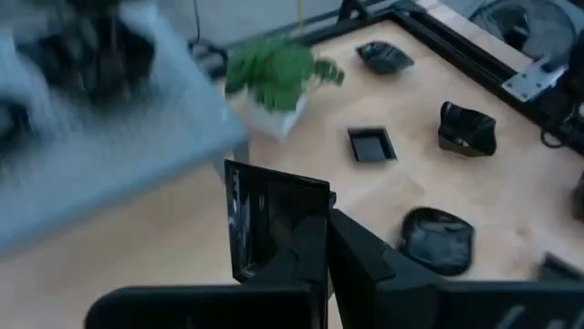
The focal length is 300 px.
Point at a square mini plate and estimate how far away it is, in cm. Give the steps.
Position in the image: (370, 138)
Edges: (351, 145), (391, 143)
Apparent size = √((391 − 351)² + (145 − 143)²) = 40 px
Real size ≈ 6.1 cm
Distance from the camera = focal length × real size / apparent size = 300 × 6.1 / 40 = 45.8 cm
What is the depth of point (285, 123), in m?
0.404
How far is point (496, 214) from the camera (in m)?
0.410
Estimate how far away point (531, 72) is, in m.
0.559
